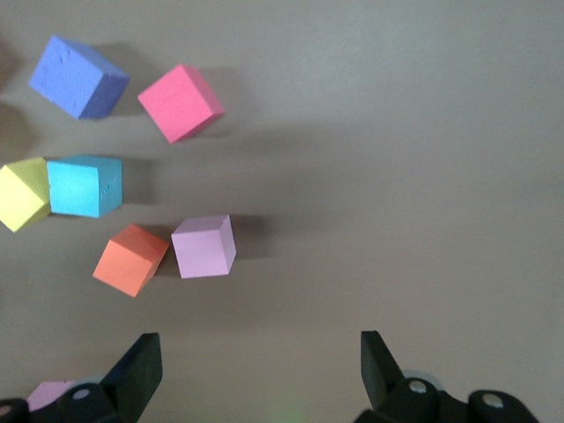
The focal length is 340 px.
[request] How big is the sideways gap from the hand to the orange cube at pixel (132, 256), and which way? A rough figure will do.
[reply] 171mm to the left
[request] From the end effector's own viewpoint, up or down to point at the blue cube at pixel (73, 75)?
[reply] Up
[request] Where's the blue cube at pixel (73, 75) relative to the claw, left or right?
[reply] Left
[request] camera to the pink cube at pixel (203, 241) distance pls
A rough figure will do.
[reply] 404mm
[request] How far is the orange cube at pixel (132, 256) in front of your fingers, counting only the gripper's forward direction? A rough figure will do.
[reply] 251mm
[request] How far would the fingers have to move in a straight line to touch the yellow cube at pixel (24, 182)? A rough figure will do.
[reply] 383mm
[request] which way to nudge the arm for the pink cube at pixel (203, 241), left or right
[reply] Left
